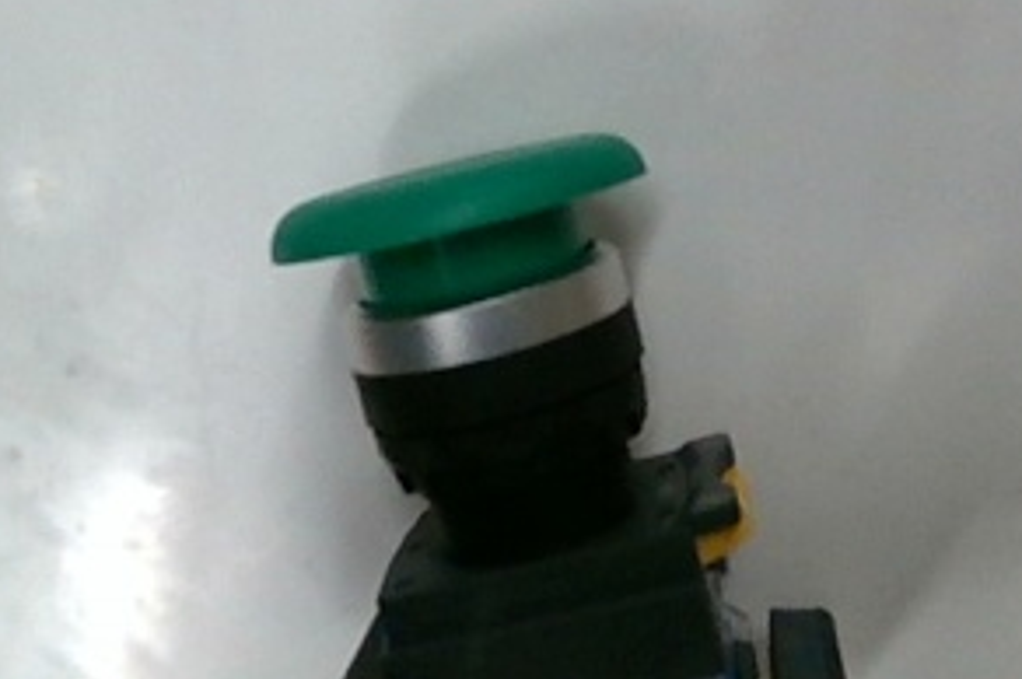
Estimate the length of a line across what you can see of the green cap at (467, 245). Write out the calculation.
Actual size ≈ 1.3 cm
Opposite edges: (447, 165), (481, 298)
Size in the image = sqrt((481 - 447)^2 + (298 - 165)^2) = 137 px
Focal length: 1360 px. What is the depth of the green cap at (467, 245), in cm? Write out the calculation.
Distance = focal length * actual size / size in the image = 1360 * 1.3 / 137 = 12.9 cm
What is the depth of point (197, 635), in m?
0.167
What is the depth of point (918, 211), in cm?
16.5
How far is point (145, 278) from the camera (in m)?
0.161
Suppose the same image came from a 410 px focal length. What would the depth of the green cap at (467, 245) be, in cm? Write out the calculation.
Distance = focal length * actual size / size in the image = 410 * 1.3 / 137 = 3.9 cm
